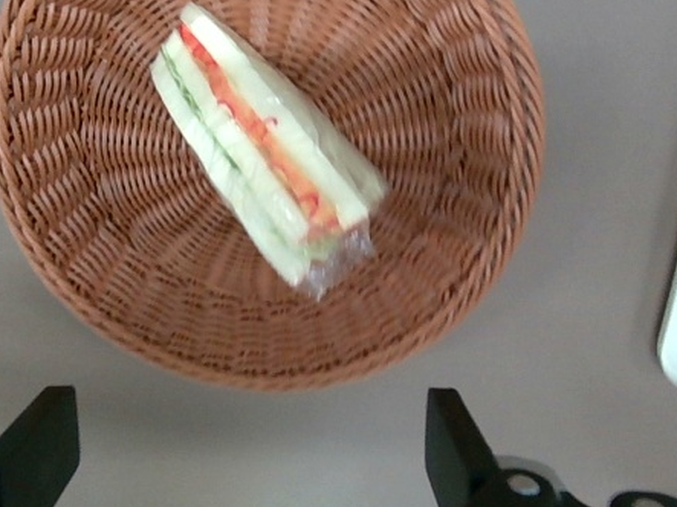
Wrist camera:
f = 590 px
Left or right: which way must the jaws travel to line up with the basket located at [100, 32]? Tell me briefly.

With the gripper as reference, the basket located at [100, 32] sits to the left.

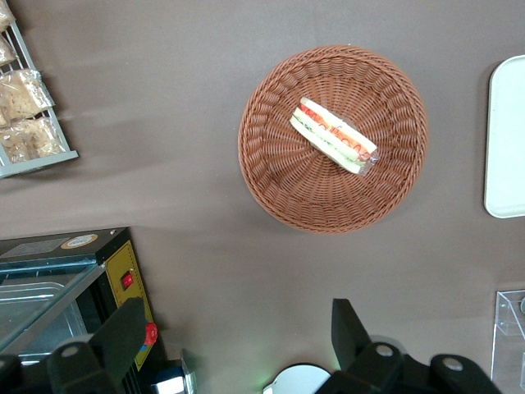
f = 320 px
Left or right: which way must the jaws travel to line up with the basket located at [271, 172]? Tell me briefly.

With the gripper as reference, the basket located at [271, 172] sits to the right.

